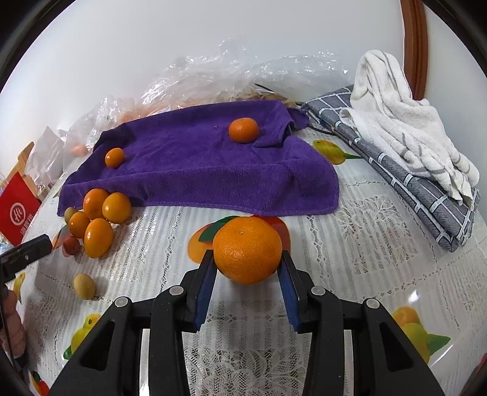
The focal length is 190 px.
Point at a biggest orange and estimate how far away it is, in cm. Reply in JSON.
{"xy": [247, 246], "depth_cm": 9.7}
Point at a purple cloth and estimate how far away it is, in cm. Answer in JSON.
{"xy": [183, 158], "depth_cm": 23.4}
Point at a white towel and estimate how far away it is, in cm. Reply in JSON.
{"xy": [379, 114], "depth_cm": 17.9}
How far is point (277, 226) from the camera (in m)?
0.15
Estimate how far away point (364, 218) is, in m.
0.15
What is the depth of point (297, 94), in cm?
31.5
